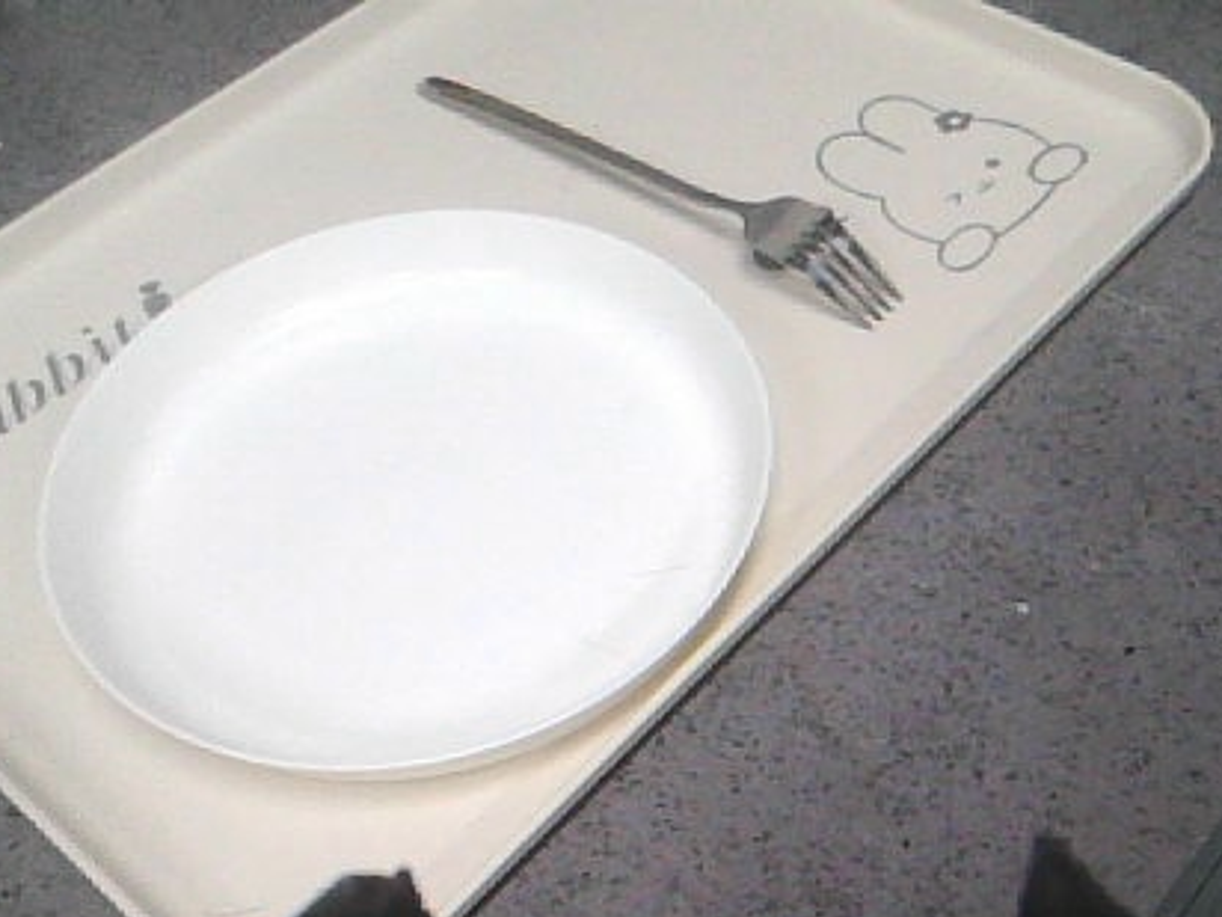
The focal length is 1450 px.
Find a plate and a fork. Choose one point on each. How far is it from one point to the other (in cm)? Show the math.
Plate: pixel (419, 482), depth ≈ 38.6 cm
Fork: pixel (796, 235), depth ≈ 42.1 cm
Difference in the image plane ≈ 12.6 cm
Depth difference = 42.1 - 38.6 = 3.5 cm
Straight-line distance = √(difference in the image plane² + depth difference²) = √(12.6² + 3.5²) = 13.1 cm
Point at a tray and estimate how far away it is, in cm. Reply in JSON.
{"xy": [989, 149], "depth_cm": 44.8}
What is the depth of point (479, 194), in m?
0.45
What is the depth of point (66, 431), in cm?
38.0
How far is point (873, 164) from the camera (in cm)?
44.8
